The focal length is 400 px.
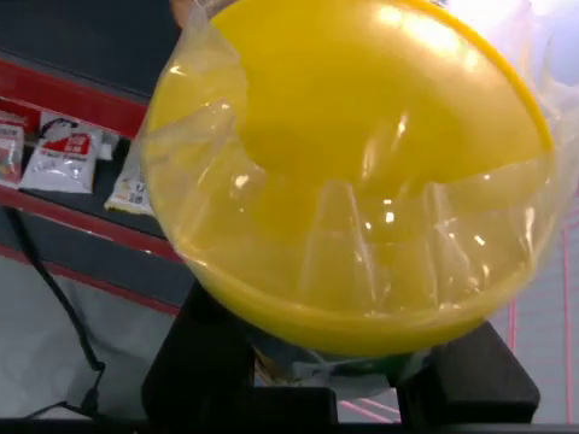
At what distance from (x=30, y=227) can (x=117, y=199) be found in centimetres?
56.9

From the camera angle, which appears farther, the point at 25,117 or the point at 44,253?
the point at 44,253

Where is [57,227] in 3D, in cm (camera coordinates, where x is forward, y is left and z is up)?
(113.2, 67.0, -3.0)

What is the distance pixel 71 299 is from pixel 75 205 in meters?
0.541

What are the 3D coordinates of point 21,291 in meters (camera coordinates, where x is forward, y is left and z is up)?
(1.148, 0.787, -0.218)

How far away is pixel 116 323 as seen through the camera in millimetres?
1150

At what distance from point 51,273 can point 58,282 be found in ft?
0.146

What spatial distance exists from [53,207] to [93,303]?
0.508 meters

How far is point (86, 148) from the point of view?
759 mm

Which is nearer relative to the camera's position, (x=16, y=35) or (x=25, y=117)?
(x=16, y=35)

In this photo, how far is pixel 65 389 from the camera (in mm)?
1062

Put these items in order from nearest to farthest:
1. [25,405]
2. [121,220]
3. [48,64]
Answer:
[48,64], [121,220], [25,405]

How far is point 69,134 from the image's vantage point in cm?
76.3

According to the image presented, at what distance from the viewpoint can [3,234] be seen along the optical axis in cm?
111.2

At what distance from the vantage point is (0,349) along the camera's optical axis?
1.086 m

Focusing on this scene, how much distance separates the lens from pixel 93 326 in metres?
1.142

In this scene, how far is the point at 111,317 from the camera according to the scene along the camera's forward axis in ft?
3.791
